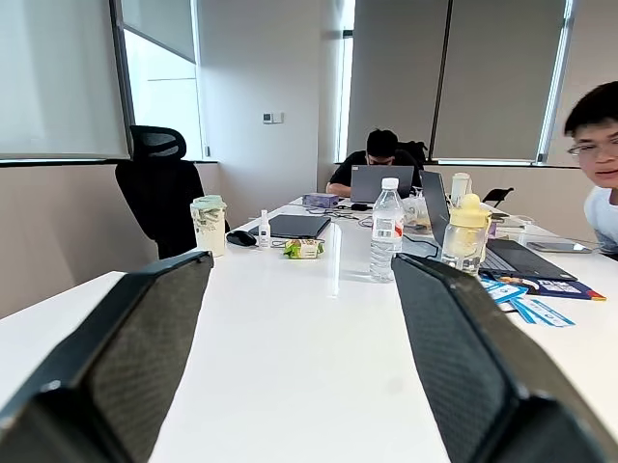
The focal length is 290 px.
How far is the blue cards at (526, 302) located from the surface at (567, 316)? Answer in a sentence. The estimated distance from the surface at (567, 316) to the blue cards at (526, 302) is 6.2 cm.
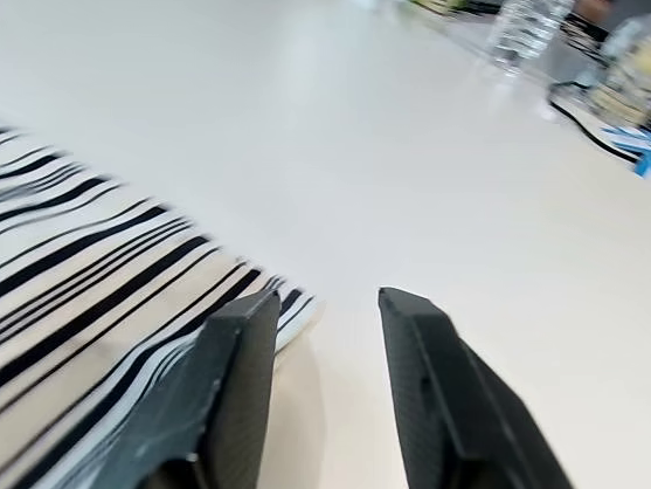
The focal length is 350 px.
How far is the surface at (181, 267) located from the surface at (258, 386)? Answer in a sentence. The estimated distance from the surface at (258, 386) to the surface at (181, 267) is 9.5 cm.
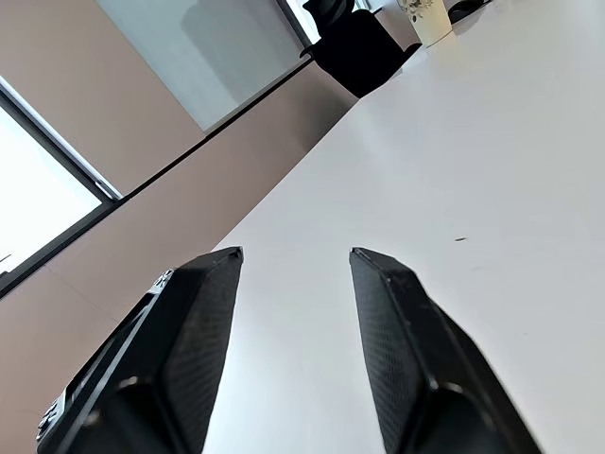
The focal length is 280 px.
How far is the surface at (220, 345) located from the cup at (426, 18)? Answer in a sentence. The estimated distance from the cup at (426, 18) to the surface at (220, 345) is 92.4 cm.
